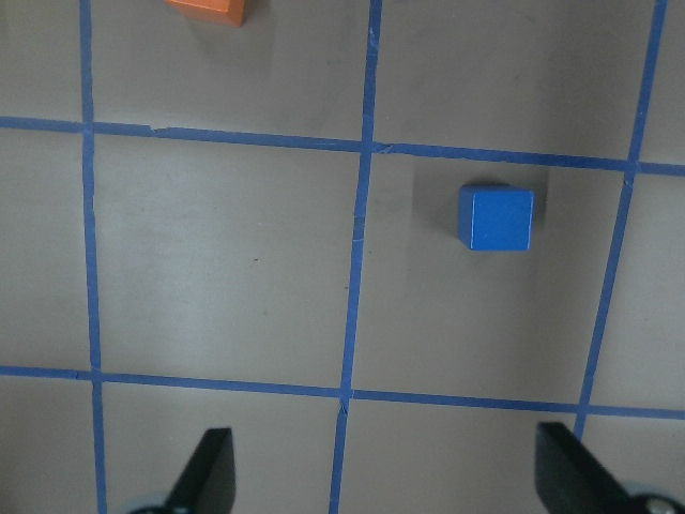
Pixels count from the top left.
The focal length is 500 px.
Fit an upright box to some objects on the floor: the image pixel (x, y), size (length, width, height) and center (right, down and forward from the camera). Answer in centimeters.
- blue cube: [490, 217], [5.3, 5.2, 5.1], [12.7, -3.6, 42.8] cm

